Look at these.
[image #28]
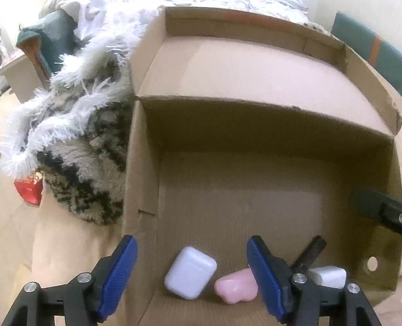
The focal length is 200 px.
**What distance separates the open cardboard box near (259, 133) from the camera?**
Around 18.8 centimetres

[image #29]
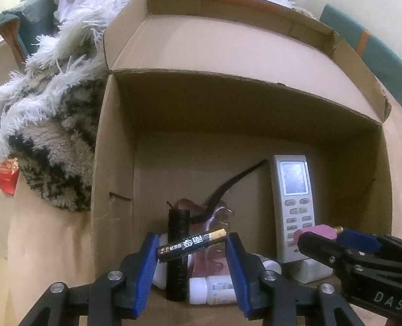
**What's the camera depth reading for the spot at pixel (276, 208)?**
Around 20.4 centimetres

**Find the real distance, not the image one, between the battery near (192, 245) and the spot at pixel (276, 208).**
Around 13.0 centimetres

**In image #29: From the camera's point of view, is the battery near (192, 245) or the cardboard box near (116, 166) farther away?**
The cardboard box

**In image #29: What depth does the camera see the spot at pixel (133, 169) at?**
Around 20.0 centimetres

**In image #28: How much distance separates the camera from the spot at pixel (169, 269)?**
Around 19.3 centimetres

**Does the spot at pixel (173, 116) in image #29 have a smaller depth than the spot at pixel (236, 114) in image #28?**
Nope

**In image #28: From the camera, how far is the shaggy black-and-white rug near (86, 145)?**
Around 19.6 centimetres

